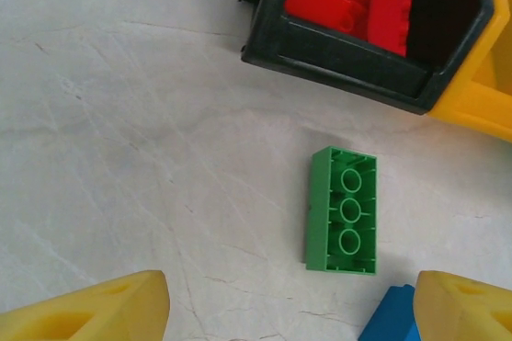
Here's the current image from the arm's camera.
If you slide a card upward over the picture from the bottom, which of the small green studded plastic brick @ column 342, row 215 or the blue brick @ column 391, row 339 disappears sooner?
the blue brick

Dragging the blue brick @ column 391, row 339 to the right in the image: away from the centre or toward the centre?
away from the centre

